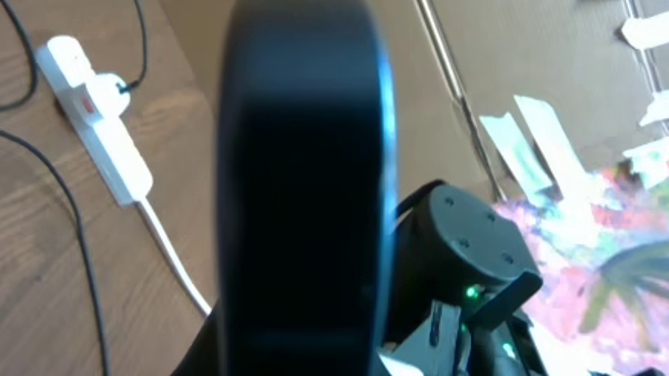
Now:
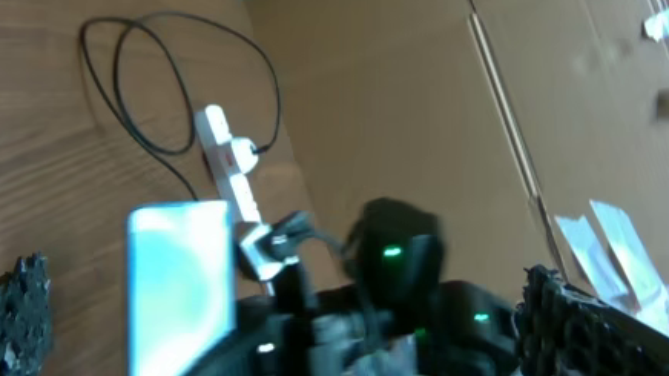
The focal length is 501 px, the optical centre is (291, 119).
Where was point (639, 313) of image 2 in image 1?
[561, 203]
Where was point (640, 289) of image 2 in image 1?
[563, 180]
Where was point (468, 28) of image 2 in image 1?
out of view
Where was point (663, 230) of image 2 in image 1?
[586, 118]
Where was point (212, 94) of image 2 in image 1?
[63, 21]
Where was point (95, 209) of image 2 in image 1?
out of view
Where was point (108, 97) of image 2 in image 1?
out of view
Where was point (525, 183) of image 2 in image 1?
[448, 84]
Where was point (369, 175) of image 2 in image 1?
hidden
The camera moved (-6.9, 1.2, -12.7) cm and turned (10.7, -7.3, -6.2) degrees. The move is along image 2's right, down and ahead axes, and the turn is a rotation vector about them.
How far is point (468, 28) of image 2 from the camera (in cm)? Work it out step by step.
In image 1: out of view, so can't triangulate
Depth: about 98.7 cm
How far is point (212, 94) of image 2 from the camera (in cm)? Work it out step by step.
In image 1: (63, 21)
Lens distortion: small
With the camera's turn undone = (63, 21) rotated by (-10.7, 7.3, 6.2) degrees = (146, 99)
Shift in x = 146 - 212 = -66 px
Pixels from centre = 146 - 291 = -145 px
Depth = (focal length * move right - pixels from centre * move ahead) / shift = (501 * (-6.9) - (-145) * (-12.7)) / (-66) = (-3456.9 - 1841.5) / (-66) = -5298.4 / (-66) = 80.3 cm
